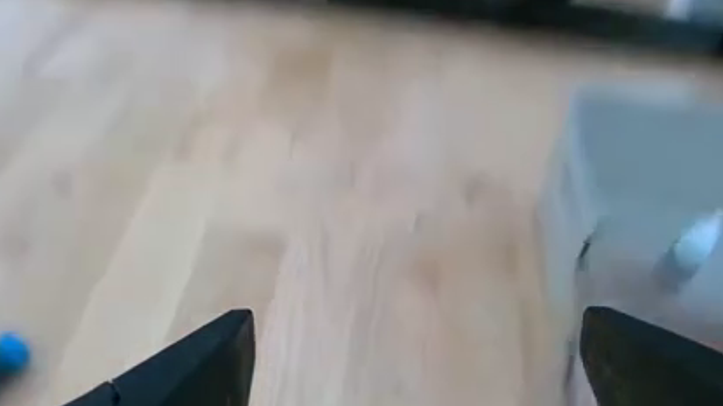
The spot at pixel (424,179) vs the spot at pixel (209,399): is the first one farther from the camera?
yep

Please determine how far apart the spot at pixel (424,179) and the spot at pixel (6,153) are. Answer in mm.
Taking depth into account, the spot at pixel (424,179) and the spot at pixel (6,153) are 279 millimeters apart.

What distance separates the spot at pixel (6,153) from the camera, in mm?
The spot at pixel (6,153) appears at a camera distance of 374 millimeters.

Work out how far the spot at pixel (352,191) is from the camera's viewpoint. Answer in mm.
The spot at pixel (352,191) appears at a camera distance of 378 millimeters.

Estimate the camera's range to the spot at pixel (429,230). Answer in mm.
The estimated depth of the spot at pixel (429,230) from the camera is 360 millimeters.

